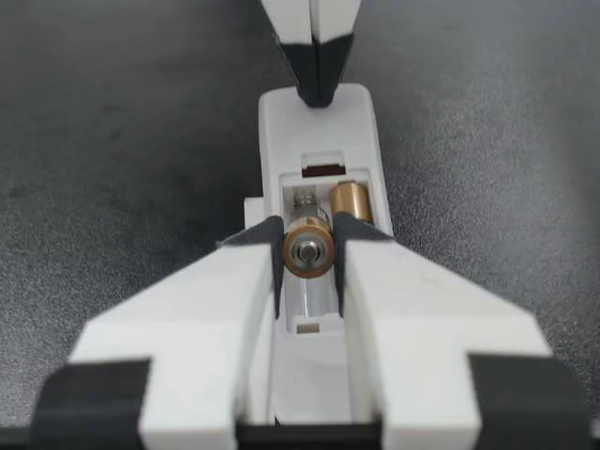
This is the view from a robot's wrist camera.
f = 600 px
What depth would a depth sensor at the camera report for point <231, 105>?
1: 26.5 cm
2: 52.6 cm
1
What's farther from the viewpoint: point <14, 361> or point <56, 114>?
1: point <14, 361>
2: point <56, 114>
2
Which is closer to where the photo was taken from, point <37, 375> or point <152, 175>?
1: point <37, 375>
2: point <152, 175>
1
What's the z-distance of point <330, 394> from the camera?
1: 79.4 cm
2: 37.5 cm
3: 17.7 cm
3
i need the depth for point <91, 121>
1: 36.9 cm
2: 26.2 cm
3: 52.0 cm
2
